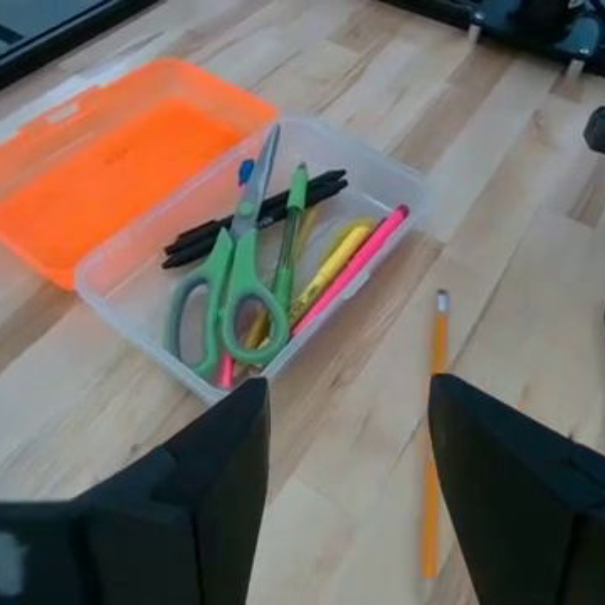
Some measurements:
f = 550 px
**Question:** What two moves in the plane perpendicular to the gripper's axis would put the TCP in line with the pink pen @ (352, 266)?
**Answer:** Right 1.8 centimeters and down 3.9 centimeters

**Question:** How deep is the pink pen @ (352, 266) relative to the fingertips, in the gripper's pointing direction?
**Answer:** About 24.3 centimeters

